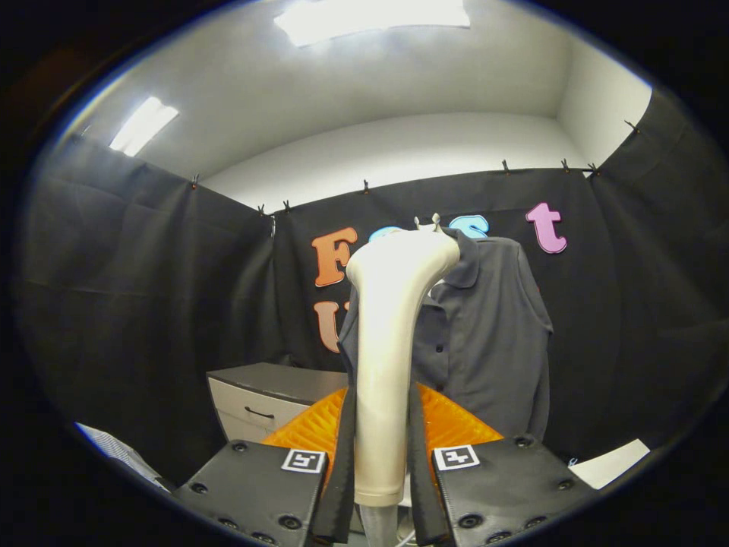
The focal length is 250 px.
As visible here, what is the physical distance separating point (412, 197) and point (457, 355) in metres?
1.12

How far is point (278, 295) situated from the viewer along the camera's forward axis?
5.019ft

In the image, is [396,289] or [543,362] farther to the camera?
[543,362]

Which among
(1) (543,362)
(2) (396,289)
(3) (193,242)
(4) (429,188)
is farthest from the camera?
(4) (429,188)

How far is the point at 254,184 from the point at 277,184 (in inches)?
14.55

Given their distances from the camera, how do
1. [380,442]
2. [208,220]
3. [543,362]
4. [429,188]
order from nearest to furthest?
1. [380,442]
2. [543,362]
3. [208,220]
4. [429,188]

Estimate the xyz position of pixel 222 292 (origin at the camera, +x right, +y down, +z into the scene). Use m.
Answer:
(-0.742, 0.102, 1.141)

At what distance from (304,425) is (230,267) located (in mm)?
1354

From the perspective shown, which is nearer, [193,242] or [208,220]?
[193,242]

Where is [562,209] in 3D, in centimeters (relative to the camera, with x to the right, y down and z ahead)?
(105.1, -41.7, 98.4)

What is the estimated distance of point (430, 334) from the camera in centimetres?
49.1

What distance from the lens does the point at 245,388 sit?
62.5 centimetres

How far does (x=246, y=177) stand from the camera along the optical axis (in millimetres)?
2374

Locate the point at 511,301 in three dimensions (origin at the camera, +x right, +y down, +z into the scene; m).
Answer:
(0.299, 0.065, 0.442)

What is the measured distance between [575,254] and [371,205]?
1.18 m

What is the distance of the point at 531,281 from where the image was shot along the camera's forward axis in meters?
0.43

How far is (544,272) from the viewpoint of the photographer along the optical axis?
0.96 metres

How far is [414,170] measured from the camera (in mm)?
1670

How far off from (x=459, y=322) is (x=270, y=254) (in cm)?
143.0

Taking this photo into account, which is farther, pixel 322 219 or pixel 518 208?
pixel 322 219

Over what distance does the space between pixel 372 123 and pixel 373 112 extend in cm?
13.2

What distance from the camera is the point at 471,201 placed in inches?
46.97

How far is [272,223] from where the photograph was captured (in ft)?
5.60
